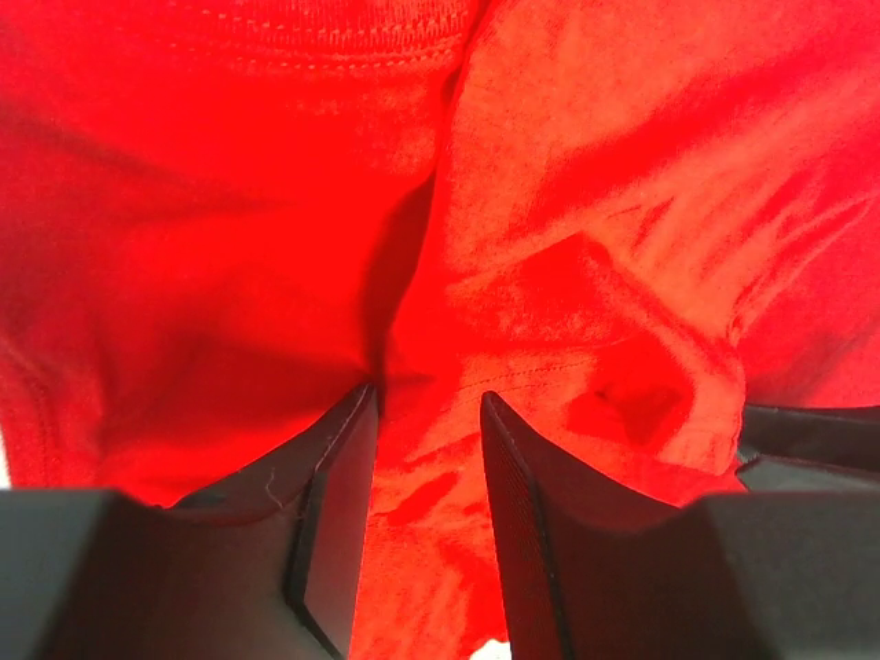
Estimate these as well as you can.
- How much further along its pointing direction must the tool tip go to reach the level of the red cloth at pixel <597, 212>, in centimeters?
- Approx. 3.0 centimeters.
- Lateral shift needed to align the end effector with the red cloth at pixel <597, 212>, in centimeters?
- Right 4.4 centimeters.
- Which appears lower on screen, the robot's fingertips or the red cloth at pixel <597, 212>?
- The robot's fingertips.
